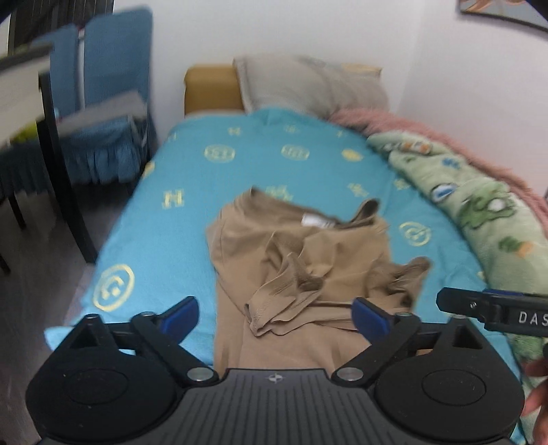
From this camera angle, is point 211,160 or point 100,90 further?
point 100,90

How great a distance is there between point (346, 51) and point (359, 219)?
1024 mm

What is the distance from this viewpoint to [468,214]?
1.523 feet

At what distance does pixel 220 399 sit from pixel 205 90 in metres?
1.064

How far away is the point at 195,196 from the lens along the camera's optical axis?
44.1cm

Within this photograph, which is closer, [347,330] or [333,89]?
[347,330]

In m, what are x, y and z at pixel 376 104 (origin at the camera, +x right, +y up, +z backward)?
(0.440, 0.592, -0.946)

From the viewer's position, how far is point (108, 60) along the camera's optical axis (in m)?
0.741

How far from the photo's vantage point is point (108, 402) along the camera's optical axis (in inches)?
1.63

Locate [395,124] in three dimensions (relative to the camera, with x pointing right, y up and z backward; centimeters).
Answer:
(39.6, 38.4, -72.6)

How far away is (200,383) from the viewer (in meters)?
0.057

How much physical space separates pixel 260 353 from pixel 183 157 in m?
0.488

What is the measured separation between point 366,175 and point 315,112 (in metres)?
0.429

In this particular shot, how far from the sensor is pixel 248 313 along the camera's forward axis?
25.6 cm

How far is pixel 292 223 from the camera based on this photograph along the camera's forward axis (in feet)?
1.296

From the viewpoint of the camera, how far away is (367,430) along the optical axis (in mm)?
40

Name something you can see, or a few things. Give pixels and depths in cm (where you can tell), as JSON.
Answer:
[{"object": "tan headboard", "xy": [209, 87], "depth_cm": 86.2}, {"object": "green printed blanket", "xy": [480, 212], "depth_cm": 43.9}, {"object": "dark-legged table", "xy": [24, 79]}, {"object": "tan shirt", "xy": [274, 246], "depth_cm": 31.2}, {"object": "bed", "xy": [192, 239], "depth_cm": 35.9}, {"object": "grey pillow", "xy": [308, 85], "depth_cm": 85.4}]

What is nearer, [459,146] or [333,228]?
[333,228]
